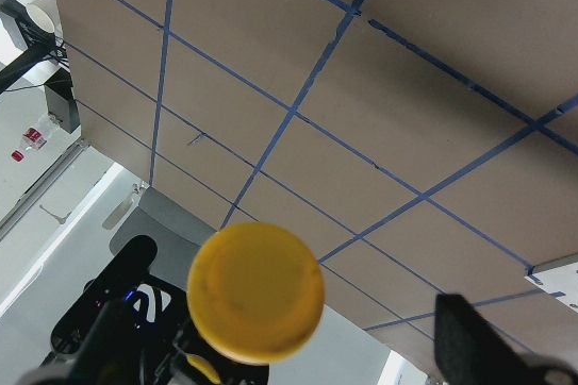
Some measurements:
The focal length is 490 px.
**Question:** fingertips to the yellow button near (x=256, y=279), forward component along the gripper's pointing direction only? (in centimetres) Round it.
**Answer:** 8

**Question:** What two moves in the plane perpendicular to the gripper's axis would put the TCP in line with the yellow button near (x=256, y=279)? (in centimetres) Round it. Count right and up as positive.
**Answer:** (-1, -2)

